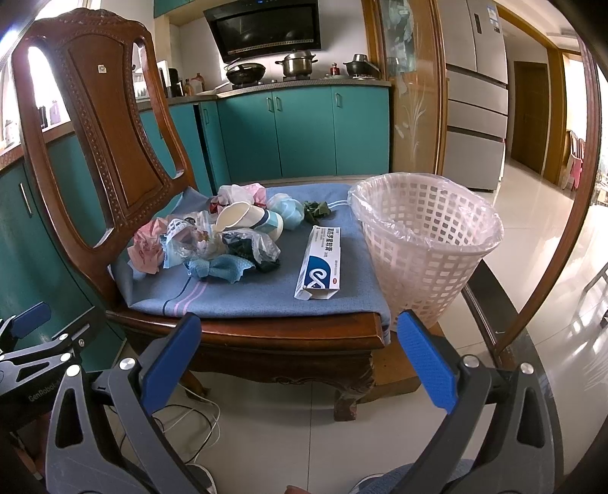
Report the depth value at point [314, 163]. I need it in m. Roughly is fine. 1.7 m
How far off is point [193, 98] from whoever took this picture (m)? Roughly is fine. 1.1 m
I'd like the distance from the camera to point [336, 100]. I need it in m. Roughly is fine. 1.4 m
Please determine how far apart point [283, 154] and point [365, 146] are. I need it in m. Roughly is fine. 0.6 m
Measure how far point [193, 98] and point [126, 224] are from each other. I need it in m. Roughly is fine. 1.2 m
How far into the scene is point [283, 154], counting from the camera (m)? Roughly is fine. 1.6 m
Along the viewing direction, how far away is point [365, 146] (m)? Roughly is fine. 1.6 m
Point [126, 224]: less than 0.74 m from camera? (Y/N) Y
